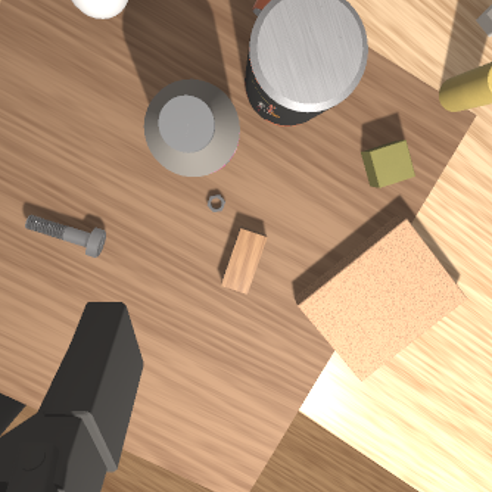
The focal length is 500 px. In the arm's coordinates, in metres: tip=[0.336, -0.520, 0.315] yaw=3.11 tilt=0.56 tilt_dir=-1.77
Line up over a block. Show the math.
Block: at (243, 259)
Spot straight below the gripper: (261, 217)
Offset right in the picture ~ -0.015 m
Offset up in the picture ~ -0.031 m
Picture right, in the arm's axes = (cos(yaw), sin(yaw)) = (cos(3.11), sin(3.11)) = (-1.000, 0.032)
Picture up, in the arm's axes = (-sin(yaw), cos(yaw)) = (-0.032, -1.000)
Move = offset right * picture right + offset up * picture up = -0.015 * (-1.000, 0.032) + (-0.031) * (-0.032, -1.000) = (0.016, 0.031) m
Target = tip + move = (0.336, -0.520) + (0.016, 0.031) = (0.352, -0.489) m
Length of the move = sqrt(0.016**2 + 0.031**2) = 0.035 m
Lined up before the move (within 0.02 m)? 0.035 >= 0.02, so no
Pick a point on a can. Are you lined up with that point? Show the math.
Can: at (304, 55)
Spot straight below the gripper: (261, 217)
Offset right in the picture ~ 0.018 m
Offset up in the picture ~ 0.102 m
Picture right, in the arm's axes = (cos(yaw), sin(yaw)) = (cos(3.11), sin(3.11)) = (-1.000, 0.032)
Picture up, in the arm's axes = (-sin(yaw), cos(yaw)) = (-0.032, -1.000)
Move = offset right * picture right + offset up * picture up = 0.018 * (-1.000, 0.032) + 0.102 * (-0.032, -1.000) = (-0.021, -0.101) m
Target = tip + move = (0.336, -0.520) + (-0.021, -0.101) = (0.315, -0.621) m
Length of the move = sqrt((-0.021)**2 + (-0.101)**2) = 0.103 m
Lined up (within 0.02 m)? 0.103 >= 0.02, so no
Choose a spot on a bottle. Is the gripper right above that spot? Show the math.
Bottle: at (192, 128)
Spot straight below the gripper: (261, 217)
Offset right in the picture ~ -0.044 m
Offset up in the picture ~ 0.062 m
Picture right, in the arm's axes = (cos(yaw), sin(yaw)) = (cos(3.11), sin(3.11)) = (-1.000, 0.032)
Picture up, in the arm's axes = (-sin(yaw), cos(yaw)) = (-0.032, -1.000)
Move = offset right * picture right + offset up * picture up = -0.044 * (-1.000, 0.032) + 0.062 * (-0.032, -1.000) = (0.042, -0.063) m
Target = tip + move = (0.336, -0.520) + (0.042, -0.063) = (0.378, -0.583) m
Length of the move = sqrt(0.042**2 + (-0.063)**2) = 0.076 m
Lined up (within 0.02 m)? 0.076 >= 0.02, so no
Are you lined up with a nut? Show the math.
Nut: at (221, 199)
Spot straight below the gripper: (261, 217)
Offset right in the picture ~ -0.031 m
Offset up in the picture ~ 0.015 m
Picture right, in the arm's axes = (cos(yaw), sin(yaw)) = (cos(3.11), sin(3.11)) = (-1.000, 0.032)
Picture up, in the arm's axes = (-sin(yaw), cos(yaw)) = (-0.032, -1.000)
Move = offset right * picture right + offset up * picture up = -0.031 * (-1.000, 0.032) + 0.015 * (-0.032, -1.000) = (0.031, -0.016) m
Target = tip + move = (0.336, -0.520) + (0.031, -0.016) = (0.367, -0.536) m
Length of the move = sqrt(0.031**2 + (-0.016)**2) = 0.035 m
Lined up (within 0.02 m)? 0.035 >= 0.02, so no
